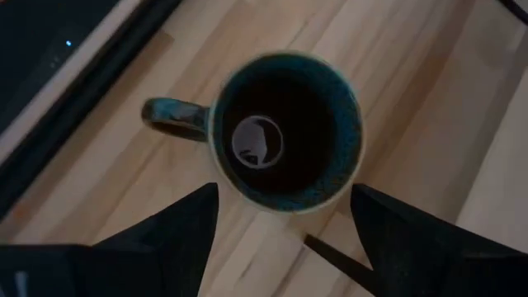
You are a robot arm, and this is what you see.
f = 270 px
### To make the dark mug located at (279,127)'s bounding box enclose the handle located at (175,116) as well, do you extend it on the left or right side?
left

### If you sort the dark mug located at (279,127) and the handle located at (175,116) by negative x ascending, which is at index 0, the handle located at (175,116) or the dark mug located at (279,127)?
the dark mug

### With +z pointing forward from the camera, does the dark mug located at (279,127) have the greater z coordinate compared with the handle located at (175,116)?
yes

